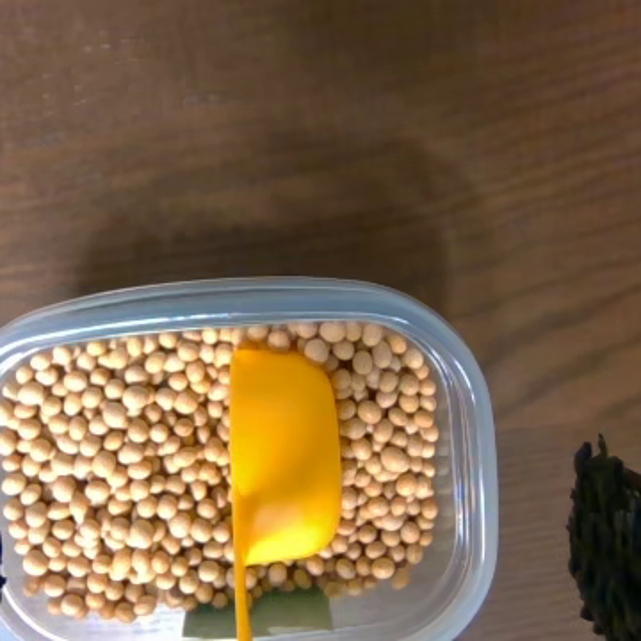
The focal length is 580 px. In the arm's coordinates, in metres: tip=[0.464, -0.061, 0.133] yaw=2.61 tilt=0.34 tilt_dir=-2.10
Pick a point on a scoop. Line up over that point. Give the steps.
Scoop: at (283, 415)
Spot straight below the gripper: (265, 419)
Offset right in the picture ≈ 0.005 m
Offset up in the picture ≈ 0.001 m
Picture right, in the arm's axes = (cos(yaw), sin(yaw)) = (cos(2.61), sin(2.61)) = (-0.862, 0.507)
Picture up, in the arm's axes = (-sin(yaw), cos(yaw)) = (-0.507, -0.862)
Move = offset right * picture right + offset up * picture up = 0.005 * (-0.862, 0.507) + 0.001 * (-0.507, -0.862) = (-0.005, 0.002) m
Goal = tip + move = (0.464, -0.061) + (-0.005, 0.002) = (0.459, -0.059) m
Length of the move = sqrt((-0.005)^2 + 0.002^2) = 0.005 m
Lined up to begin with (within 0.02 m)? 0.005 < 0.02, so yes
